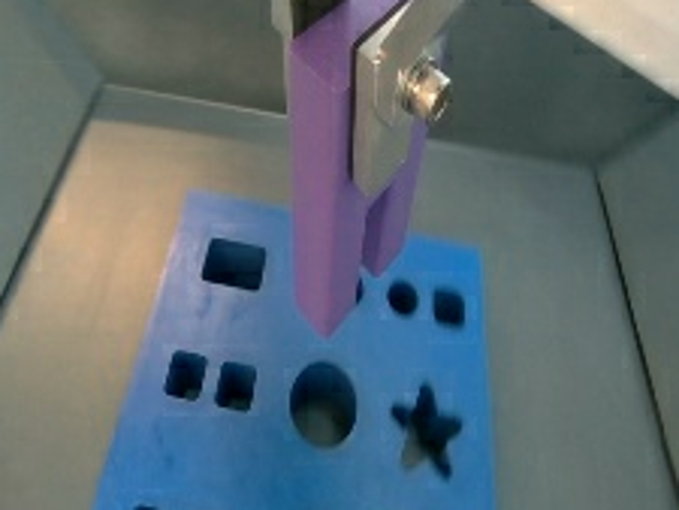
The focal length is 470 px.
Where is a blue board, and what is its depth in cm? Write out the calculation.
Location: (255, 457)
Opposite edges: (128, 401), (487, 401)
Size in pixels = 487 - 128 = 359 px
Real size: about 22.7 cm
Depth = focal length * real size / size in pixels = 470 * 22.7 / 359 = 29.7 cm
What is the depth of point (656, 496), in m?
0.34
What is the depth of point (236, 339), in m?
0.31
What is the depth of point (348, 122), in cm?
13.2
